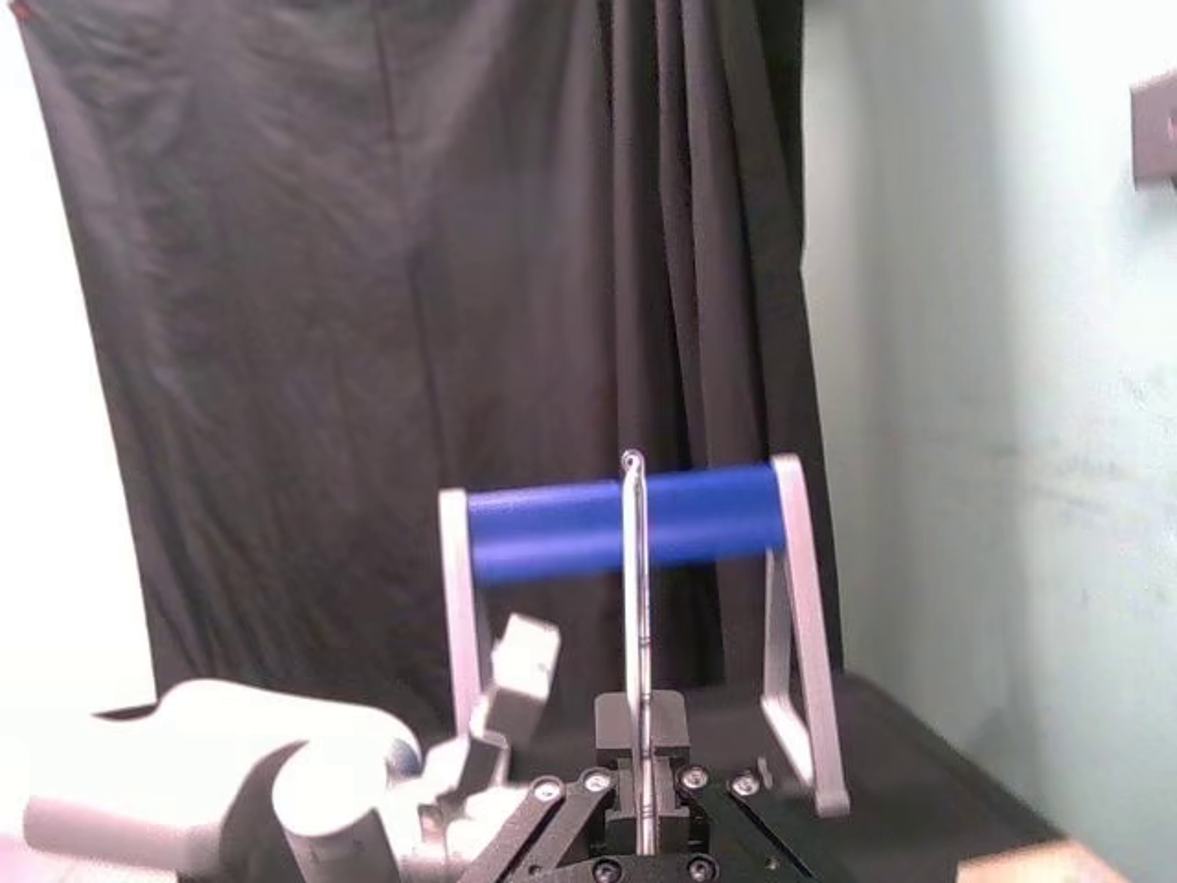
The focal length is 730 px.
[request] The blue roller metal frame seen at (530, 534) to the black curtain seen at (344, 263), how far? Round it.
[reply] 0.90 m
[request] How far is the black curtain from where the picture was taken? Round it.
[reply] 1.29 m
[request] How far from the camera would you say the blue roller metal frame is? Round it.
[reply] 0.58 m
